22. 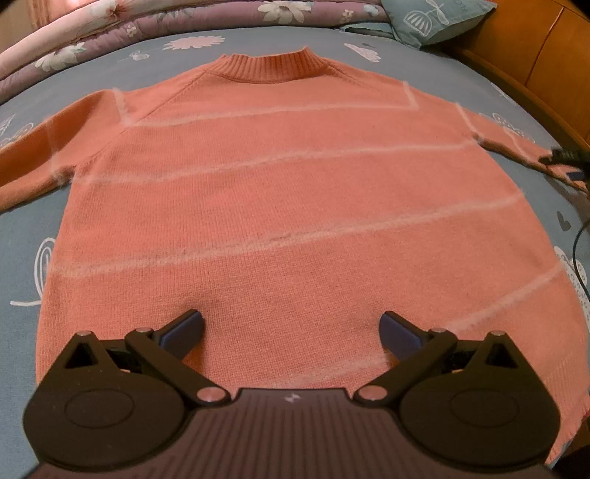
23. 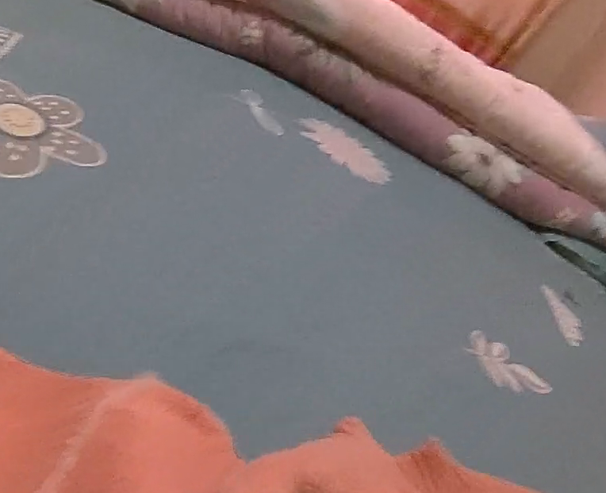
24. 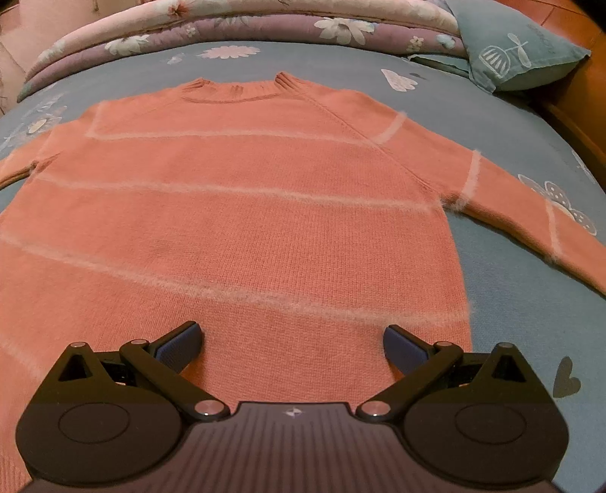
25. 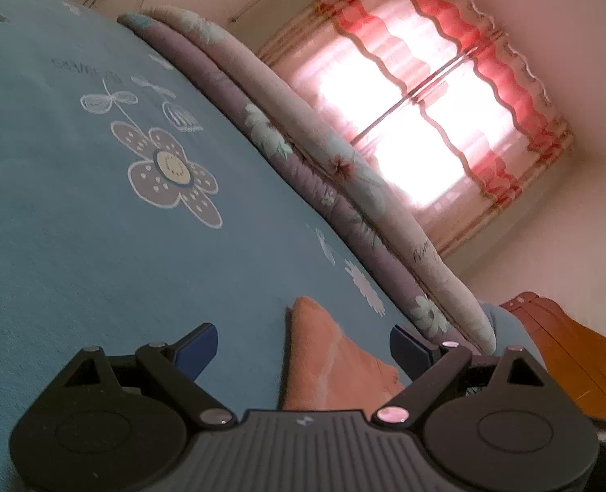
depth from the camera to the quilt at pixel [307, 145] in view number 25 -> ~79.6 centimetres
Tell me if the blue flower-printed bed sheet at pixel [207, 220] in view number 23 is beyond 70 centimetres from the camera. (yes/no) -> No
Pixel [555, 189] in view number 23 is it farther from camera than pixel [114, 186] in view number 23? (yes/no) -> Yes
